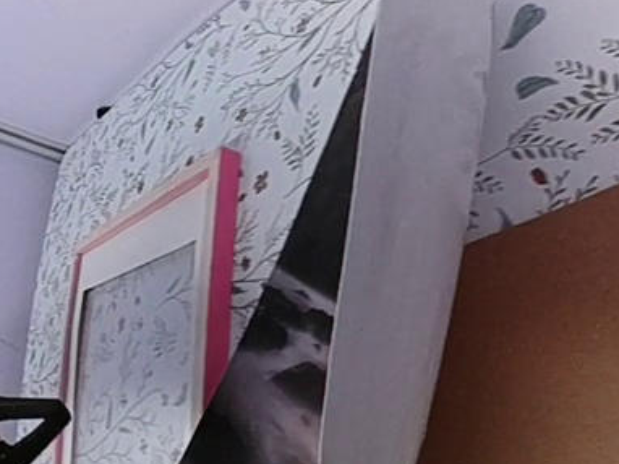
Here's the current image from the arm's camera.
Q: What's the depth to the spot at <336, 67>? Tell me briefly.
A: Approximately 37.3 cm.
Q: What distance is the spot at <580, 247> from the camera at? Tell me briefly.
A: Depth: 21.0 cm.
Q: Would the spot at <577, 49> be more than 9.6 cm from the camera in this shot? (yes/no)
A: Yes
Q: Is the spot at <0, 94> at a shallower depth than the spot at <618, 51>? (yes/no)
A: No
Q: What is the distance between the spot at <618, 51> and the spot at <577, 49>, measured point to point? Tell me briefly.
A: It's about 2.2 cm.
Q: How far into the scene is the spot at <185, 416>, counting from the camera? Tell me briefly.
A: Approximately 40.1 cm.
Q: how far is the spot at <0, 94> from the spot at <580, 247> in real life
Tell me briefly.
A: Around 86.2 cm.
